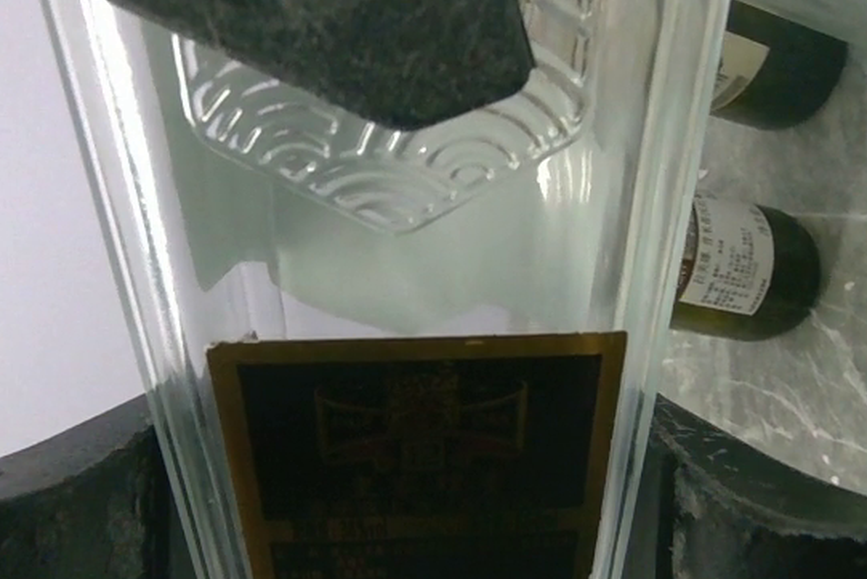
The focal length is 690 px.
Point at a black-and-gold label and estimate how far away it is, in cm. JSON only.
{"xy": [419, 448], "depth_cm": 7.9}
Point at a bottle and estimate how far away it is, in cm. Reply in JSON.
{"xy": [750, 284], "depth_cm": 33.3}
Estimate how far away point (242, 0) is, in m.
0.051
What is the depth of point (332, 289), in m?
0.073
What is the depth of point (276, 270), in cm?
7.2
